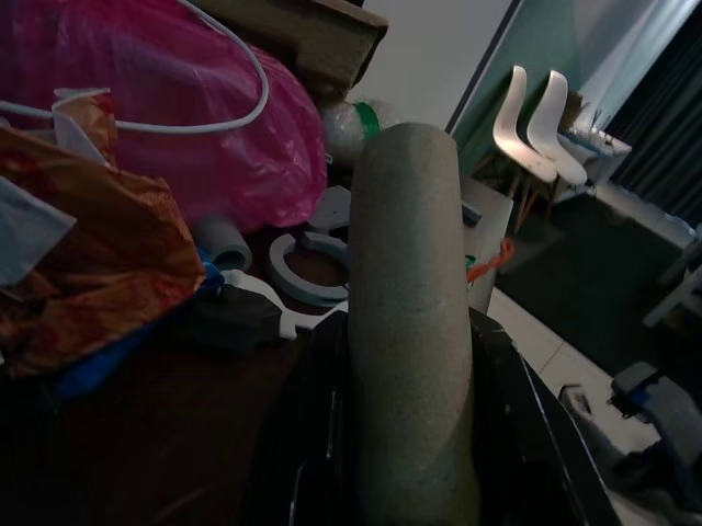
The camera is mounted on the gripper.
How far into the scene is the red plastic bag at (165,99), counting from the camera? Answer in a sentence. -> It's 0.215 metres away.
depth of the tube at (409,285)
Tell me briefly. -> Around 0.078 metres.
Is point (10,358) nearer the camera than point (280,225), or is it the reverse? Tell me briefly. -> Closer: point (10,358)
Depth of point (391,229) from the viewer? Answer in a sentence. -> Point (391,229) sits about 0.085 metres away.
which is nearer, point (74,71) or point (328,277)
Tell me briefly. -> Point (74,71), it seems.
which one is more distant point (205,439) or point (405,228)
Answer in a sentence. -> Point (205,439) is further away.
